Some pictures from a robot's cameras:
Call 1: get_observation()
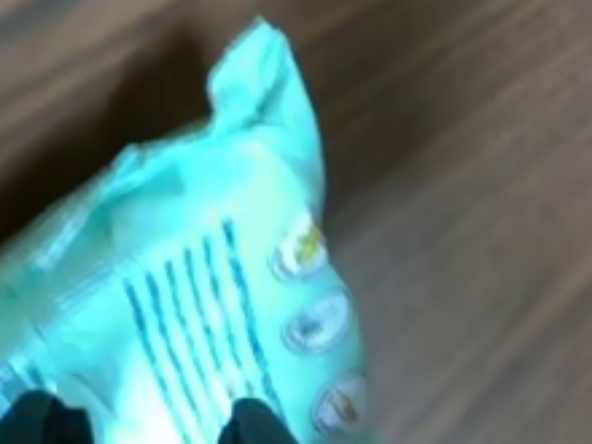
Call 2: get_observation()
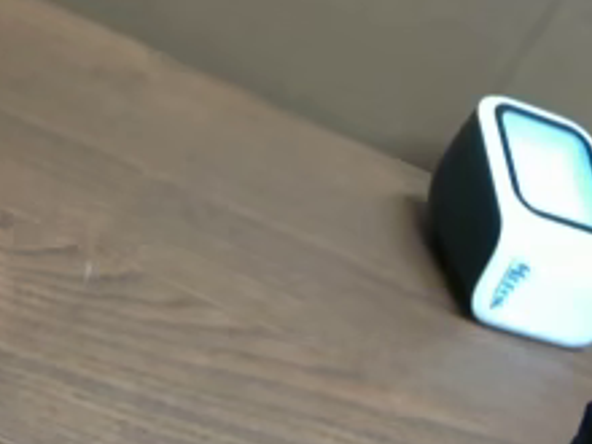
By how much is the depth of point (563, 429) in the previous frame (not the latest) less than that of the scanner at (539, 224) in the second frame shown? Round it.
25 centimetres
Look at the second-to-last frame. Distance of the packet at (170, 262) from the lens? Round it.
Approx. 11 centimetres
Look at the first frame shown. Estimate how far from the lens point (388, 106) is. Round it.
Approx. 17 centimetres
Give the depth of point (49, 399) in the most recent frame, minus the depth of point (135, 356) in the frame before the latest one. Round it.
20 centimetres
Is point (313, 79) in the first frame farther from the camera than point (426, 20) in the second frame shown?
No
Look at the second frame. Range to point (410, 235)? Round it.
Approx. 56 centimetres
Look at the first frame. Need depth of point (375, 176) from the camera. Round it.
Approx. 18 centimetres
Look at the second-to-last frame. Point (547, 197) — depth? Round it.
Approx. 21 centimetres
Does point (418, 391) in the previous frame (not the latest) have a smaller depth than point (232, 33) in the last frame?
Yes
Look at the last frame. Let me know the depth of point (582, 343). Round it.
Approx. 54 centimetres
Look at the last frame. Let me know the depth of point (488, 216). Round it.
Approx. 51 centimetres
